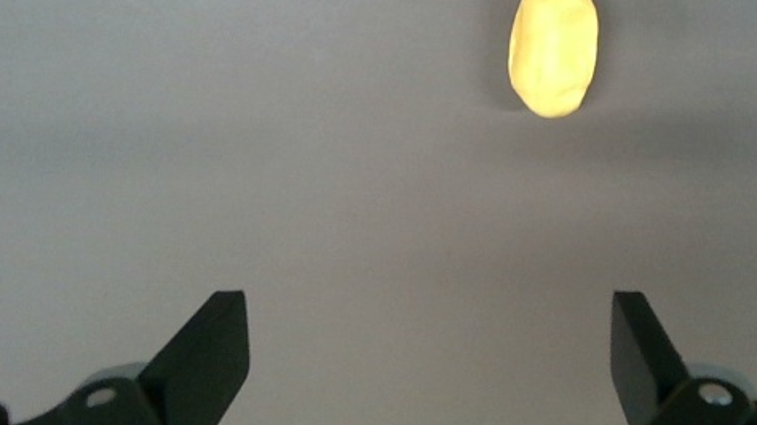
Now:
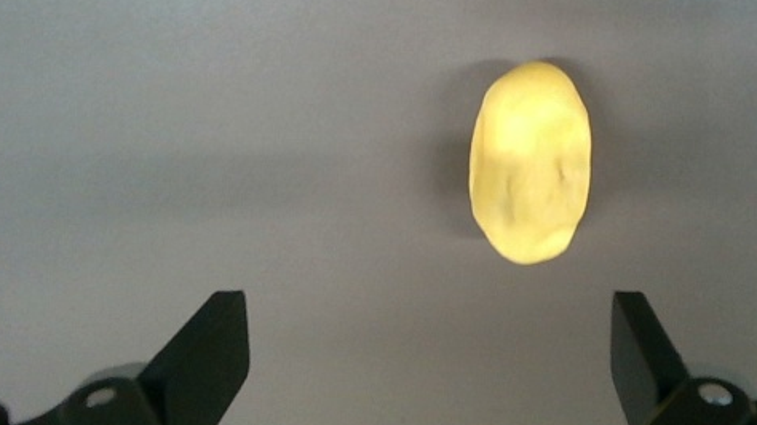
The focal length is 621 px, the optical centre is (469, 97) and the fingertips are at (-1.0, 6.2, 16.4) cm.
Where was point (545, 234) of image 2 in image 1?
[564, 90]
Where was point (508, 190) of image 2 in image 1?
[539, 57]
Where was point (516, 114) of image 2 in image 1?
[546, 4]
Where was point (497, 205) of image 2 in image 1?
[530, 69]
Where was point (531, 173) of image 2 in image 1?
[555, 45]
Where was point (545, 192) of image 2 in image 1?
[564, 60]
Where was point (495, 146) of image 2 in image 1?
[531, 26]
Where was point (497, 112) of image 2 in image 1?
[532, 3]
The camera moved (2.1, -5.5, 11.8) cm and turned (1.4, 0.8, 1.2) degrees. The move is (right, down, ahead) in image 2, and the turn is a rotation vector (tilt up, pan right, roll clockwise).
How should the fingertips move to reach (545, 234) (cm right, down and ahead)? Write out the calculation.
Same point in image 1: (564, 90)
Lens distortion: small
With the camera's turn undone = (564, 90) rotated by (-1.4, -0.8, -1.2) degrees = (555, 103)
Shift in y = 103 − 234 = -131 px
Pixels from centre = 103 − 97 = 6 px
Depth = (focal length × move down − pixels from centre × move ahead) ÷ shift = (621 × (-5.5) − 6 × 11.8) ÷ (-131) = (-3415.5 − 70.8) ÷ (-131) = -3486.3 ÷ (-131) = 26.6 cm
Right of the camera = (x − centre x) × depth ÷ focal length = (545 − 469) × 26.6 ÷ 621 = 3.3 cm
Down from the camera = (y − centre y) × depth ÷ focal length = (234 − 97) × 26.6 ÷ 621 = 5.9 cm
From the fingertips = (right, down, depth) − fingertips = (3.3, 5.9, 26.6) − (-1.0, 6.2, 16.4) = (4.3, -0.3, 10.2) cm
Between the fingers? no
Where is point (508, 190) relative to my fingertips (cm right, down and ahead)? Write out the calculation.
Same point in image 1: (539, 57)
Lens distortion: small
With the camera's turn undone = (539, 57) rotated by (-1.4, -0.8, -1.2) degrees = (529, 71)
Shift in y = 71 − 190 = -119 px
Pixels from centre = 71 − 97 = -26 px
Depth = (focal length × move down − pixels from centre × move ahead) ÷ shift = (621 × (-5.5) − (-26) × 11.8) ÷ (-119) = (-3415.5 − (-306.8)) ÷ (-119) = -3108.7 ÷ (-119) = 26.1 cm
Right of the camera = (x − centre x) × depth ÷ focal length = (508 − 469) × 26.1 ÷ 621 = 1.6 cm
Down from the camera = (y − centre y) × depth ÷ focal length = (190 − 97) × 26.1 ÷ 621 = 3.9 cm
From the fingertips = (right, down, depth) − fingertips = (1.6, 3.9, 26.1) − (-1.0, 6.2, 16.4) = (2.6, -2.3, 9.7) cm
Between the fingers? no
